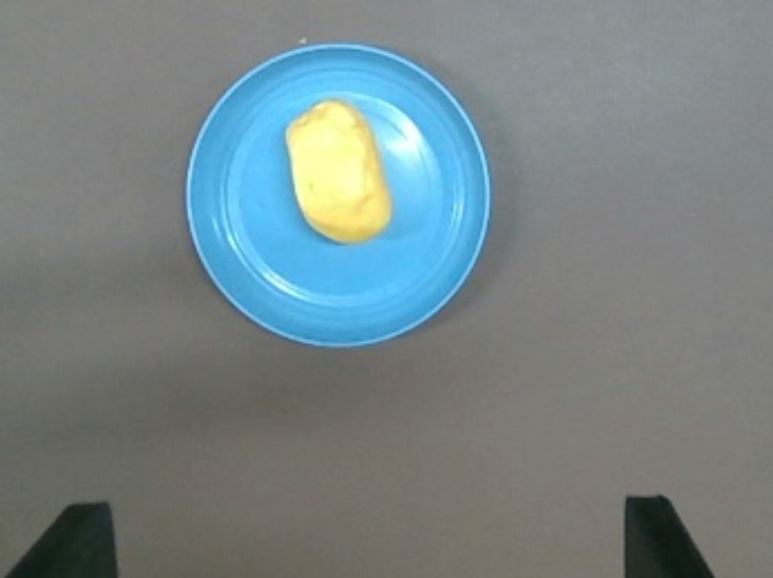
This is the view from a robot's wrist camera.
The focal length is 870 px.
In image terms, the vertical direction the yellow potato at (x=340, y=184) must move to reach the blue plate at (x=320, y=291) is down.
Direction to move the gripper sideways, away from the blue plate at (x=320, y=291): right.
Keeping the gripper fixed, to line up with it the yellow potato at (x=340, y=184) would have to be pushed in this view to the right.
